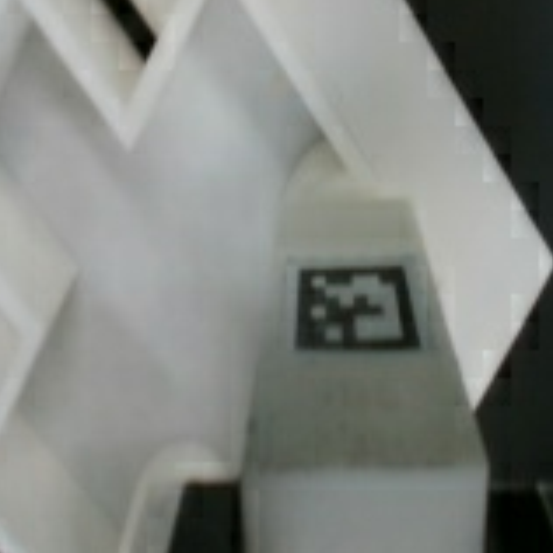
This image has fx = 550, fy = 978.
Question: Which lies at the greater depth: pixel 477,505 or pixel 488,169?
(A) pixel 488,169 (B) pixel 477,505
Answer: (A) pixel 488,169

